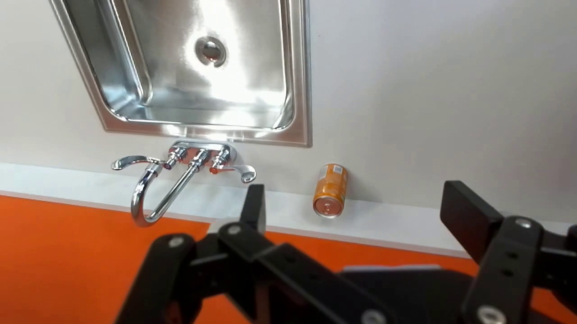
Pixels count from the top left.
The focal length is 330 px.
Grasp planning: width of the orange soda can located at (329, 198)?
2 inches
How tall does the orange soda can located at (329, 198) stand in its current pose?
4 inches
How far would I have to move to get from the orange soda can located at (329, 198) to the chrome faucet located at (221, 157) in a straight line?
10 inches
